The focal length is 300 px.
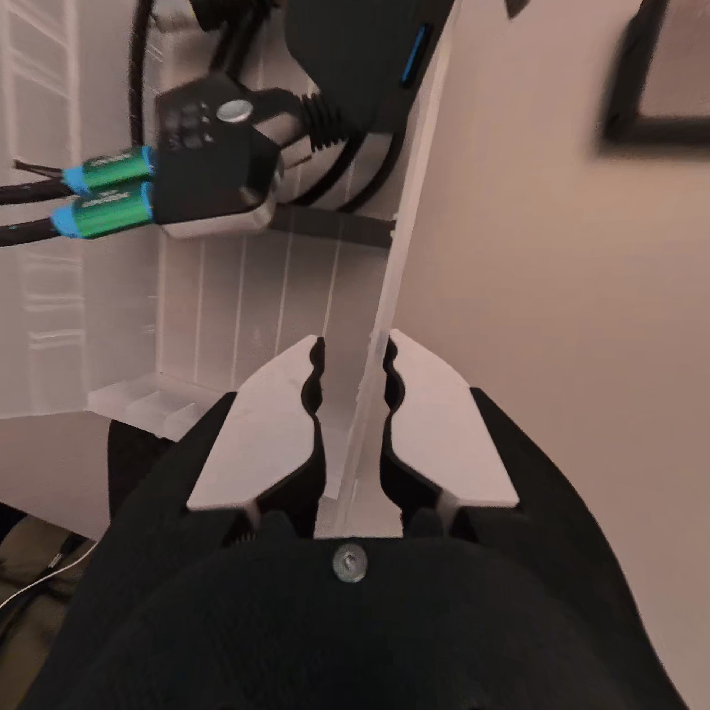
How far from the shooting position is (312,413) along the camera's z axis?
10.6cm

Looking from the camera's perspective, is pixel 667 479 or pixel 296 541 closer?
pixel 296 541

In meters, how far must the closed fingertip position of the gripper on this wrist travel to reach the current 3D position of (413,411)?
0.066

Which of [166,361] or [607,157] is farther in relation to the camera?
[166,361]

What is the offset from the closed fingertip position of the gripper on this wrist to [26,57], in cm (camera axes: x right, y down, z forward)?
(-16.0, -13.8, 0.1)

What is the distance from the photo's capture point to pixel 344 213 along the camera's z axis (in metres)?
0.179

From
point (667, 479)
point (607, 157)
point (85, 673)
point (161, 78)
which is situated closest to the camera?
point (85, 673)

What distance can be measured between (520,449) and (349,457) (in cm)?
9.6

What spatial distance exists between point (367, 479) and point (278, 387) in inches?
6.26

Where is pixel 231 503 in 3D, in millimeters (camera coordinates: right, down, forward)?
(-26, 32, 63)

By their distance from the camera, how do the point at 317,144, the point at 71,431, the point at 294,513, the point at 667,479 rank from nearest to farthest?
the point at 294,513
the point at 317,144
the point at 667,479
the point at 71,431

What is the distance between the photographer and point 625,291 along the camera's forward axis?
0.532 feet

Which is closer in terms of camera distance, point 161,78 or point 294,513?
point 294,513

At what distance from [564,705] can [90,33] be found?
309mm

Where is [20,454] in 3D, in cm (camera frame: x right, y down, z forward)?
(-36.8, 11.0, 32.7)

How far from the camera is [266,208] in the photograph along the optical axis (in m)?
0.112

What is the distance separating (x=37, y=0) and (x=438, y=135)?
209mm

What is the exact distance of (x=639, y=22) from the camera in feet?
0.436

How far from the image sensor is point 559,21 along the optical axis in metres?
0.147

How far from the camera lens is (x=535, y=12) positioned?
0.489 feet

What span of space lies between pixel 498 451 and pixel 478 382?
0.125 meters

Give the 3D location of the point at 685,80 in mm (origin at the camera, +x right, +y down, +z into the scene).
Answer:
(138, -115, 125)

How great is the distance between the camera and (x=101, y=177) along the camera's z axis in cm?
12.0

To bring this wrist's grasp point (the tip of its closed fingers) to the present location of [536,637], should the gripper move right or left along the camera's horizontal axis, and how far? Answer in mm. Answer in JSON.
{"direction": "right", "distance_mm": 27}

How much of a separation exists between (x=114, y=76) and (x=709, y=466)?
41.5 cm

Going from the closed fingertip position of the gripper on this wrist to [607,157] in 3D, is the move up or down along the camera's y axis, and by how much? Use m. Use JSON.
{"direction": "up", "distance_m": 0.094}

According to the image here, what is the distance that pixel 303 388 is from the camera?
0.096 metres
